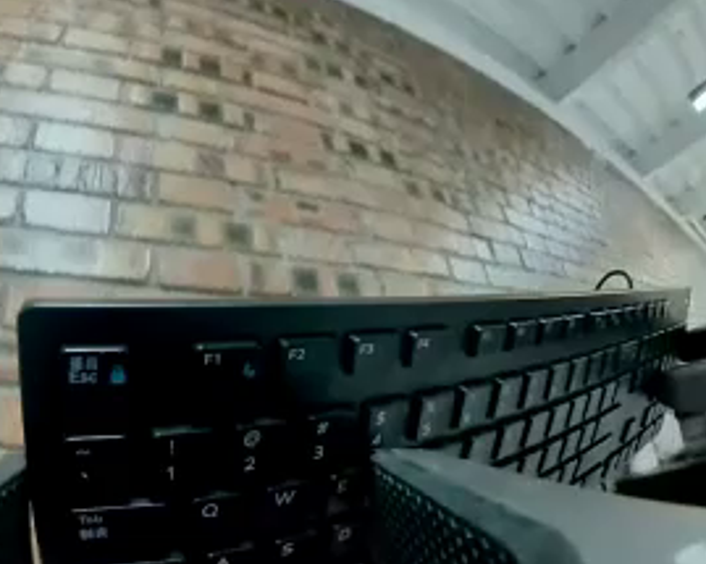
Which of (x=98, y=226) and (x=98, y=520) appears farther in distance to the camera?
(x=98, y=226)

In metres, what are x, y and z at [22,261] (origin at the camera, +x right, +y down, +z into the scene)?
(-0.347, -0.021, 0.325)

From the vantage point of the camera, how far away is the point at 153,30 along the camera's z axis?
58.7cm

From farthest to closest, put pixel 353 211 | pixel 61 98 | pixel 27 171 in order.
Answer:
pixel 353 211, pixel 61 98, pixel 27 171

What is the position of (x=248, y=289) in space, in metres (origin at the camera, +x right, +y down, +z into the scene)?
(-0.130, 0.011, 0.494)

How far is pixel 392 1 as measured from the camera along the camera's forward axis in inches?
54.78

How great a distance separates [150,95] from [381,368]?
0.603 meters

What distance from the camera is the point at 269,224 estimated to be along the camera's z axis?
1.841 ft

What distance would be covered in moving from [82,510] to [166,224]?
0.444 meters

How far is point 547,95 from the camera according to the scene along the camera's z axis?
7.325ft

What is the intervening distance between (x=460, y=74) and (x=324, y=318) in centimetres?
149.8

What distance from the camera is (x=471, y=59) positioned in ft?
4.913

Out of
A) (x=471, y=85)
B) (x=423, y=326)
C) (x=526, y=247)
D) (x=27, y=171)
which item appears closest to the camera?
(x=423, y=326)

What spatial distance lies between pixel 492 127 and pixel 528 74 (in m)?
1.286

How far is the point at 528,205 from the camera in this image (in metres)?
1.177

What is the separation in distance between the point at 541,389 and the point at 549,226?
1.196 metres

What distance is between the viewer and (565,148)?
1772mm

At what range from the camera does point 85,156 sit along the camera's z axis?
0.418 meters

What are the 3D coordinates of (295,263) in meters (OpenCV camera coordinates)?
(-0.079, -0.026, 0.561)

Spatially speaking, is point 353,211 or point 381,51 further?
point 381,51

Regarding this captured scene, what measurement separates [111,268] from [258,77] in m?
0.497

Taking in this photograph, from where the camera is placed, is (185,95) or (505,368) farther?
(185,95)

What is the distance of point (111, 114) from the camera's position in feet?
1.529
